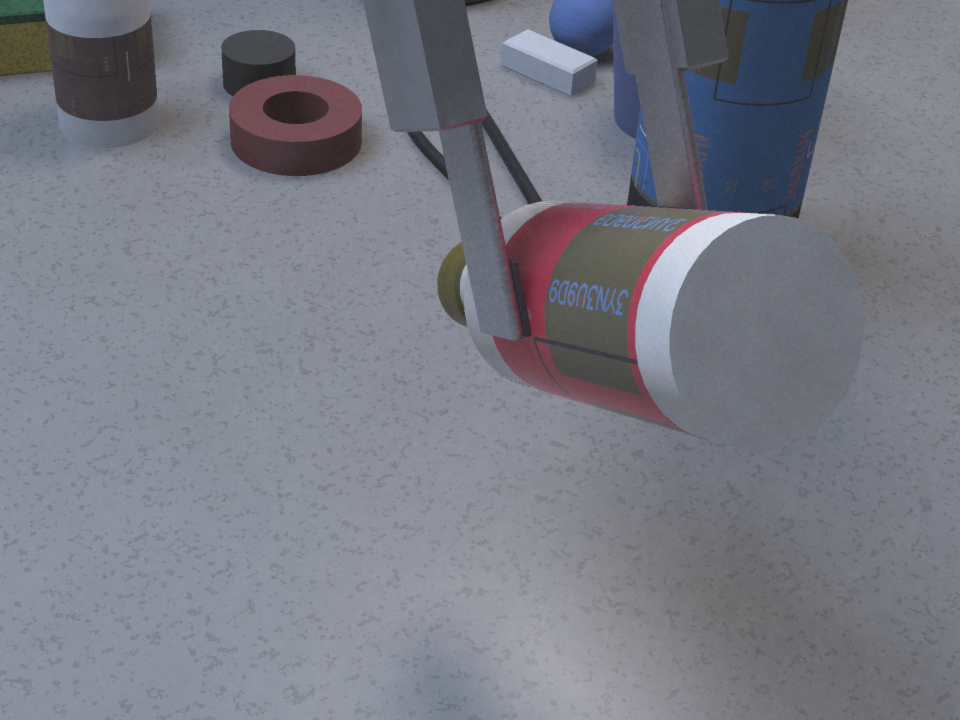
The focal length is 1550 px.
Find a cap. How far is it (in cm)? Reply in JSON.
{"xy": [255, 58], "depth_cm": 78.3}
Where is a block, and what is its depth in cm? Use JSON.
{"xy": [549, 62], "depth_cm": 81.4}
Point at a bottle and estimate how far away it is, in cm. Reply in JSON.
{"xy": [677, 317], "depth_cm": 35.6}
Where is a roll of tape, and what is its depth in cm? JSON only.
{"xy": [288, 143], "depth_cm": 72.9}
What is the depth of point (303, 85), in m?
0.770
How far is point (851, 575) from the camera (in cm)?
55.6
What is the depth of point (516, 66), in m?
0.830
